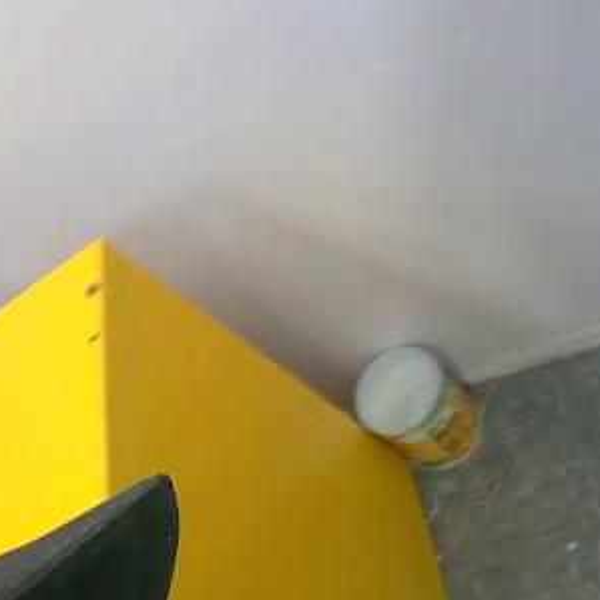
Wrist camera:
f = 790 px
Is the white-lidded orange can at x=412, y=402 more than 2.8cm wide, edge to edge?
yes
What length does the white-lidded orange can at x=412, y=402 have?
~11.1cm
